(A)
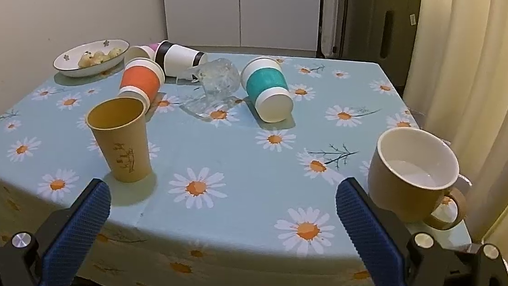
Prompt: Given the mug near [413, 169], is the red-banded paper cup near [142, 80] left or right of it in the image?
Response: Left.

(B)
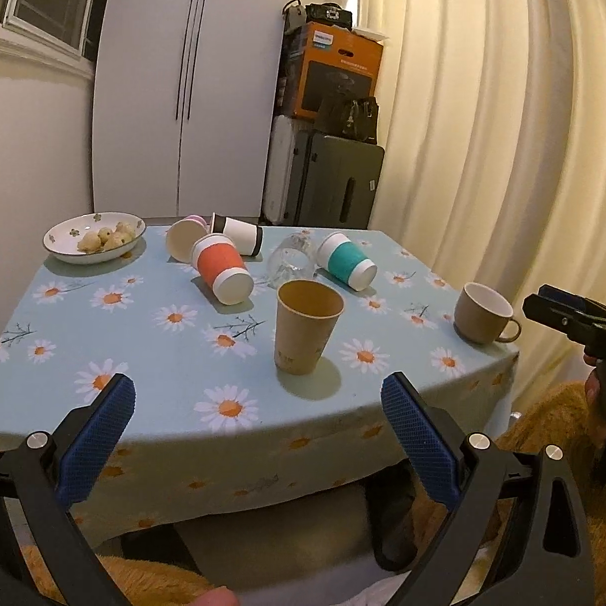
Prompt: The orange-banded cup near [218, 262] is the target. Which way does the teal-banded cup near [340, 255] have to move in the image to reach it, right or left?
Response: Left.

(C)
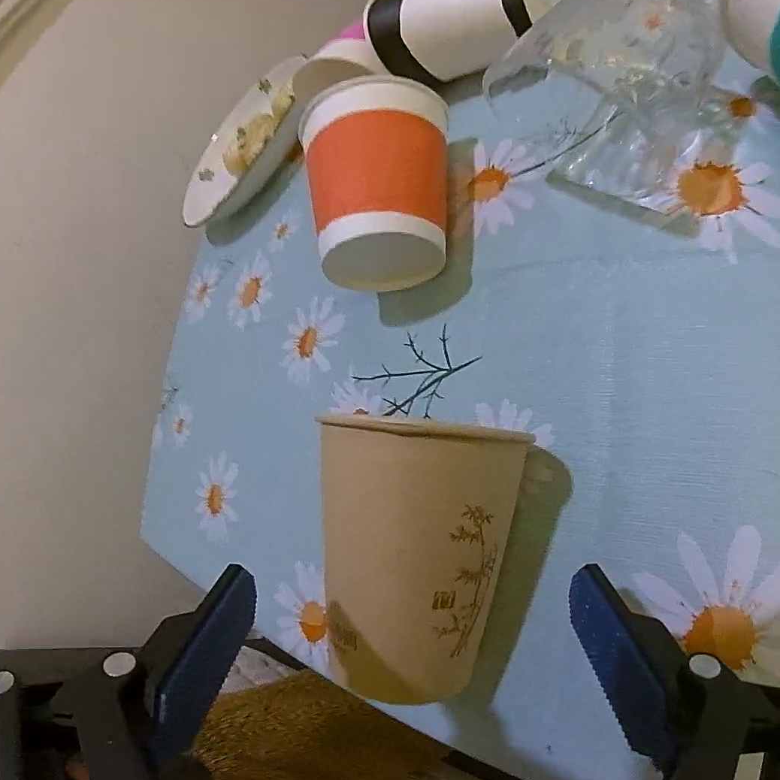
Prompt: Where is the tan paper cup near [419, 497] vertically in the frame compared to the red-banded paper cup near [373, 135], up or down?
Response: Down.

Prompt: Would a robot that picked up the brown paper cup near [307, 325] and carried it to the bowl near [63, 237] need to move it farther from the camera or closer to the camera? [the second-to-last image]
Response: Farther.

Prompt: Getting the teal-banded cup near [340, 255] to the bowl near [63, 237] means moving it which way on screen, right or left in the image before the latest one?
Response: Left.

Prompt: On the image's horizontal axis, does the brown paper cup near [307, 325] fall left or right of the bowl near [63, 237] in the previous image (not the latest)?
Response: Right.

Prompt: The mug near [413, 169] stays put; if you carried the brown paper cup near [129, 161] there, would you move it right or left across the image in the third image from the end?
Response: Right.

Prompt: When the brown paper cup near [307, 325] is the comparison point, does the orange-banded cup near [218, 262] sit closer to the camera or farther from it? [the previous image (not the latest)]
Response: Farther.

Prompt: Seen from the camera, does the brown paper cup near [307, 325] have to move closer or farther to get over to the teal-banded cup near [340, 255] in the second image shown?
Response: Farther.

